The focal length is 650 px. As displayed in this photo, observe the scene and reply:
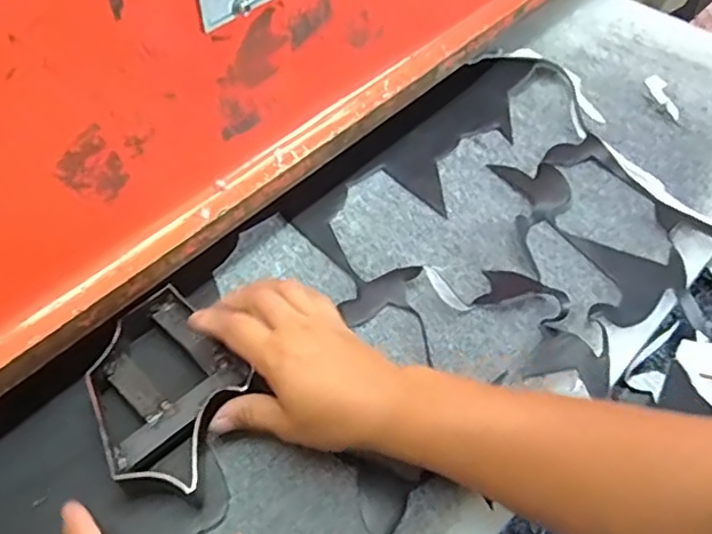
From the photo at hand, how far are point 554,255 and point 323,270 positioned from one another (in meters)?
0.201

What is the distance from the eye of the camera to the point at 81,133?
379 millimetres

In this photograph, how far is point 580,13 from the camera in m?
0.793

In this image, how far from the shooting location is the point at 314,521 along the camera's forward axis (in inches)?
16.26

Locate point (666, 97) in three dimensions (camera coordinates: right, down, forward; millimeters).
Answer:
(336, -183, 695)

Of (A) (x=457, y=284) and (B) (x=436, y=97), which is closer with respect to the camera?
(A) (x=457, y=284)

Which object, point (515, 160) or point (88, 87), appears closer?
point (88, 87)

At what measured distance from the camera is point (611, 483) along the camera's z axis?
13.02 inches

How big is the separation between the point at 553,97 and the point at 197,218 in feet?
1.372

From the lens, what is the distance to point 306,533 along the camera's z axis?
16.09 inches

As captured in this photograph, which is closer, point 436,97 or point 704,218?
point 704,218

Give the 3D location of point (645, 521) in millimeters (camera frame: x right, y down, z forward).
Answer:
(145, 128, 324)

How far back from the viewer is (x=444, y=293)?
49.9 centimetres

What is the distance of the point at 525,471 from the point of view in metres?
0.350

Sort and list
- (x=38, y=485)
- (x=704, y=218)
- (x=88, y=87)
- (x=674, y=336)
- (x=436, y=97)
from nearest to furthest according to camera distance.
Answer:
(x=88, y=87), (x=38, y=485), (x=674, y=336), (x=704, y=218), (x=436, y=97)

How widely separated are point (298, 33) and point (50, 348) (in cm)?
27.9

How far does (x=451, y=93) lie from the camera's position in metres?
0.691

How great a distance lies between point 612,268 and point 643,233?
5.3 cm

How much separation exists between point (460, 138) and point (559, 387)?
0.916 ft

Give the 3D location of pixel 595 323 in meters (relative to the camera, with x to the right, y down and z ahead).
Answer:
(0.189, 0.044, 0.509)

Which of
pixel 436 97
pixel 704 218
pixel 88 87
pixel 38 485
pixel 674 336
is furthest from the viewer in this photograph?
pixel 436 97

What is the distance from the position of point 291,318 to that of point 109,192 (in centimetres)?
14.3

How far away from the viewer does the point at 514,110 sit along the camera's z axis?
2.218 ft
